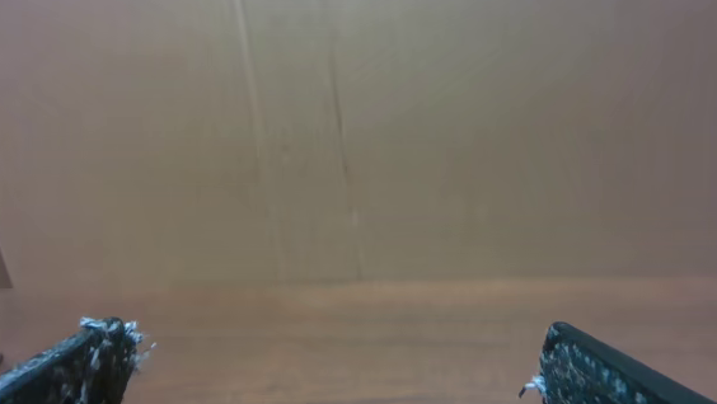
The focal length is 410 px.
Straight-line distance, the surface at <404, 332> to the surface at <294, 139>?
Looks like 33.5 centimeters.
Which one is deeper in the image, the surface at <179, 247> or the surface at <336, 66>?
It would be the surface at <179, 247>.
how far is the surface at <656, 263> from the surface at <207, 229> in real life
Straight line: 69.5 centimeters.
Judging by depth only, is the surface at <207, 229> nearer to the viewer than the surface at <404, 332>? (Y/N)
N
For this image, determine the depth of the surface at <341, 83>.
I'd estimate 61.5 centimeters.
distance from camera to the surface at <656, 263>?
The camera is 57.5 centimeters from the surface at <656, 263>.
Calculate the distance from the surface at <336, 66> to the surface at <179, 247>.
About 43.8 centimeters apart.
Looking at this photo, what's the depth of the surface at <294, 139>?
65.5 centimeters.
